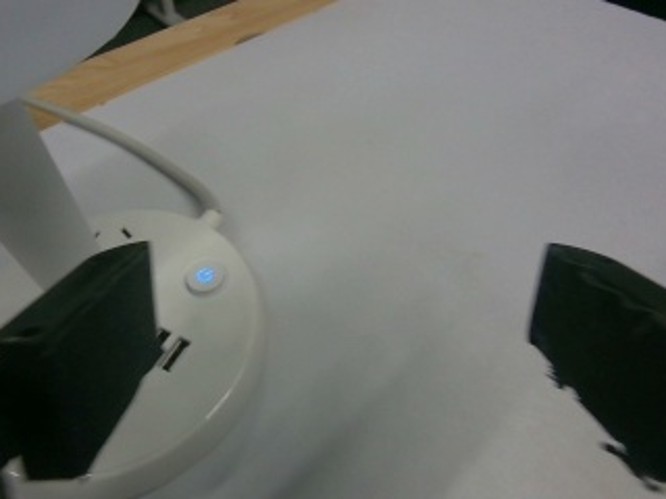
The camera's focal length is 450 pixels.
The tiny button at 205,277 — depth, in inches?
7.0 inches.
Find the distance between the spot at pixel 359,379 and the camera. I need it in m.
0.187 meters.
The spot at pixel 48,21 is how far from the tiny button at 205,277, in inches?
4.8 inches.
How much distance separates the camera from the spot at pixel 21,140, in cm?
10.0 centimeters.
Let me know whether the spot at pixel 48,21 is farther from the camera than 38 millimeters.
Yep.
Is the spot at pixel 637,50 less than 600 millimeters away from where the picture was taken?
Yep.
